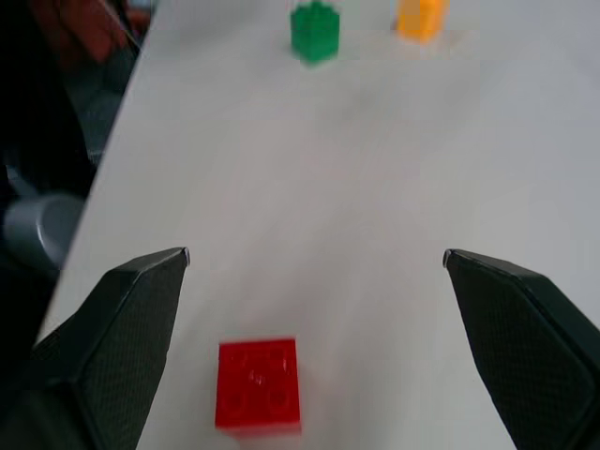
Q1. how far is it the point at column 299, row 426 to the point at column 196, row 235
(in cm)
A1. My estimate is 13.0 centimeters.

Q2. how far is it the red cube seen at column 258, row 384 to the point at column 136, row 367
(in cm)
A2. My estimate is 7.2 centimeters.

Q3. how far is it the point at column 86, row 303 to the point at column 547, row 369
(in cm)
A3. My estimate is 8.1 centimeters.

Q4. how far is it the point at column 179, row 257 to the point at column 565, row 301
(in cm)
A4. My estimate is 8.6 centimeters.

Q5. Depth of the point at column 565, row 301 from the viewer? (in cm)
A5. Somewhere near 6.7 centimeters.

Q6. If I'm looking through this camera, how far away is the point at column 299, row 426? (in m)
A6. The camera is 0.130 meters from the point at column 299, row 426.

